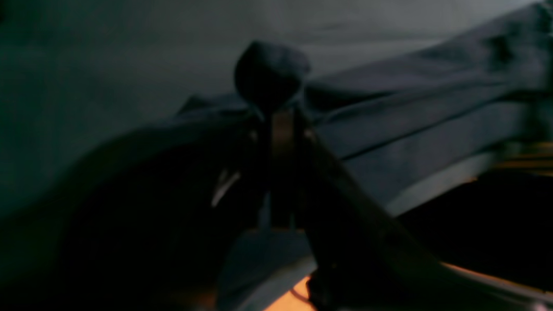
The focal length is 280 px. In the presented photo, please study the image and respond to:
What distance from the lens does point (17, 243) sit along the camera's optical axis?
0.14 meters

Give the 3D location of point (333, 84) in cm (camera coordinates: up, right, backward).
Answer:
(5.6, 4.5, -22.2)

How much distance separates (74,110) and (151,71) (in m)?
0.05

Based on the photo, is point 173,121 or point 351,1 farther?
point 351,1

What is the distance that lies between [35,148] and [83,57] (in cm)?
5.3

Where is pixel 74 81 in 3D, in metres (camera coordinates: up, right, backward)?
(0.039, -0.107, -0.149)

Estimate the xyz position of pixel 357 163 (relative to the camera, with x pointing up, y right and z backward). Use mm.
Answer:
(-6, 65, -225)

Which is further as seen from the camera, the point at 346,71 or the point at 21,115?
the point at 346,71

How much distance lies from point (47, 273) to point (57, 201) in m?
0.04

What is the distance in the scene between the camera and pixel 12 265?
0.13 m

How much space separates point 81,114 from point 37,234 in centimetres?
6.4

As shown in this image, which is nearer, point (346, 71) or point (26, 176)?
point (26, 176)

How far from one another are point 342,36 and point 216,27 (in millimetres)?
111

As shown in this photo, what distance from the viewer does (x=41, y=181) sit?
0.14 m

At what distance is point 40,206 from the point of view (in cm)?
14.0

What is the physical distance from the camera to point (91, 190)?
5.76 inches

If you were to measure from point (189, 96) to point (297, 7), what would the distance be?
0.373ft

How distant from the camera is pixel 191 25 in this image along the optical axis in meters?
0.18

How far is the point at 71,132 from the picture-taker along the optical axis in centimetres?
14.7

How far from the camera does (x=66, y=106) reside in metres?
0.15

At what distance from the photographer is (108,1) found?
0.514ft
